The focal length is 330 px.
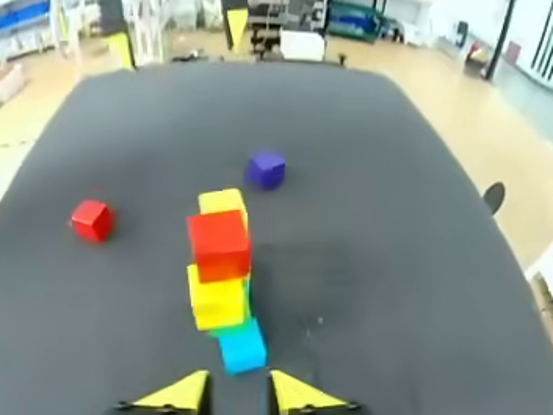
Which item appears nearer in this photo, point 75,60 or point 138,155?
point 138,155

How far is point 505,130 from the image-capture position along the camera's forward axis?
2.536 metres

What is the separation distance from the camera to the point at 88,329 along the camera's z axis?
23.7 centimetres

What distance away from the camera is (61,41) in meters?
3.021

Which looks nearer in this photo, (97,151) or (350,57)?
(97,151)

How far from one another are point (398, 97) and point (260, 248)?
1.552ft

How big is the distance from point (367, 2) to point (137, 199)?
15.094 feet

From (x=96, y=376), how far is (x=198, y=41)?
357.6cm

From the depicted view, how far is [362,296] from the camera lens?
29.1 centimetres

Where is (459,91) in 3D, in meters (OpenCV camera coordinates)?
(1.942, -1.290, 2.991)

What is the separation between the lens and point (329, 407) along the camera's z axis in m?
0.072

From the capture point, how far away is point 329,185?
0.394 m

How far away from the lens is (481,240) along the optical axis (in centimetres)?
36.2

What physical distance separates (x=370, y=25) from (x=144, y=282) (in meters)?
4.348

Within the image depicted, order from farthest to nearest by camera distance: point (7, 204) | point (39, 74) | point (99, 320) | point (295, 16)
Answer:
point (39, 74)
point (295, 16)
point (7, 204)
point (99, 320)

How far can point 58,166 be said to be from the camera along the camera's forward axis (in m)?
0.388

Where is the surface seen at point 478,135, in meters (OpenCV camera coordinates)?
(1.656, -0.645, 2.322)

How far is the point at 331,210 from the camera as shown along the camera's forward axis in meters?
0.366

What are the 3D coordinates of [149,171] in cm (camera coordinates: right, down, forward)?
(-15.5, -4.8, 38.7)

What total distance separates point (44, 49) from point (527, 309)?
490.5cm

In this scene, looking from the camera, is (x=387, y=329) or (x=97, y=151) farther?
(x=97, y=151)

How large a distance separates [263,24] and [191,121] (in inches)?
131.88

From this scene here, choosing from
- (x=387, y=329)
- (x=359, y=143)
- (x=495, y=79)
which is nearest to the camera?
(x=387, y=329)
